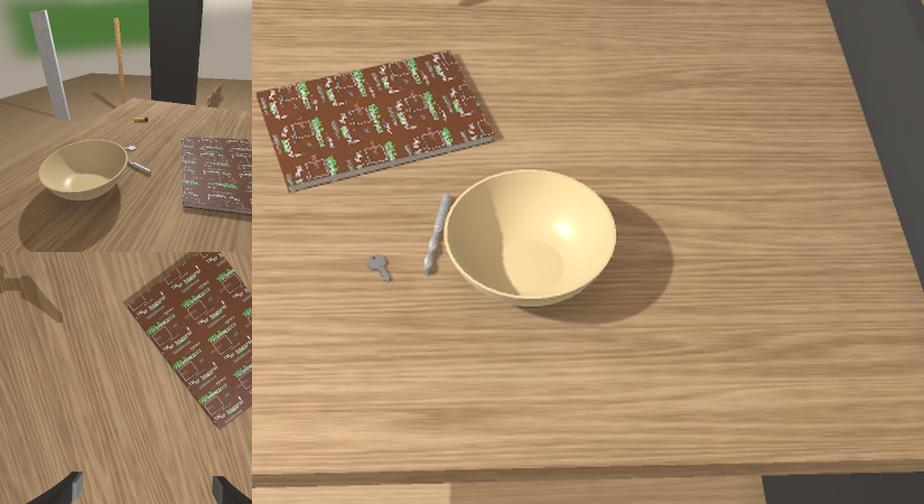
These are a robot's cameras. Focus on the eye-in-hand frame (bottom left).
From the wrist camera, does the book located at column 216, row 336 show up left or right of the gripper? Right.
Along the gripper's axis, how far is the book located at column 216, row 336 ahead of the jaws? 21.0 centimeters.
